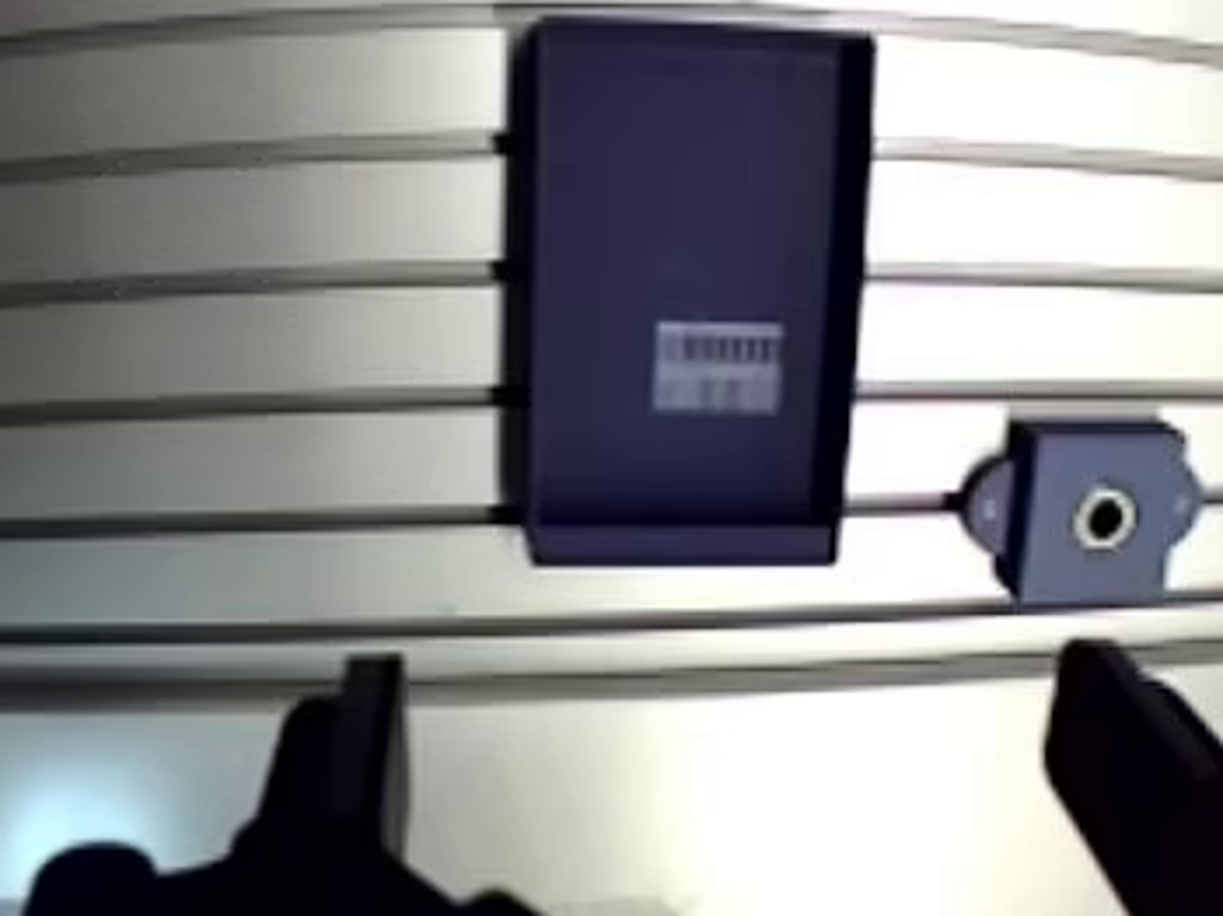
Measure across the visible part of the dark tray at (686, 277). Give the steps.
Physical size: about 20.9 cm
Edge pixels: (676, 564), (691, 23)
Size in pixels = sqrt((691 - 676)^2 + (564 - 23)^2) = 541 px
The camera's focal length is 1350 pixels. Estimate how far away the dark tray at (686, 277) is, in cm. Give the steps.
Distance = focal length * physical size / size in pixels = 1350 * 20.9 / 541 = 52.2 cm
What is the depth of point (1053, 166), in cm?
50.6
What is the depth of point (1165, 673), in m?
0.578
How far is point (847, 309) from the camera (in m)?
0.504
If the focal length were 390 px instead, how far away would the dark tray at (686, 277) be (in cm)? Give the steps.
Distance = focal length * physical size / size in pixels = 390 * 20.9 / 541 = 15.1 cm
